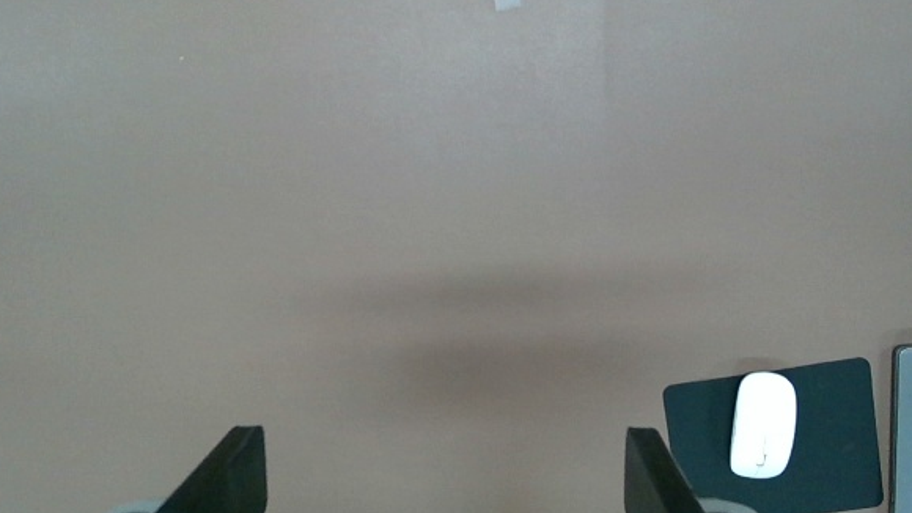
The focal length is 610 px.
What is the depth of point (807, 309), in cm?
60.0
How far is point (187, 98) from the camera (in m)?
0.606
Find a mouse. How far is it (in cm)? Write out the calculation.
Pixel: (768, 400)
Endpoints: (758, 477), (770, 372)
Size in pixels = sqrt((770 - 758)^2 + (477 - 372)^2) = 106 px
Actual size ≈ 10.9 cm
Distance = focal length * actual size / size in pixels = 610 * 10.9 / 106 = 62.7 cm
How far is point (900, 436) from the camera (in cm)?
60.6
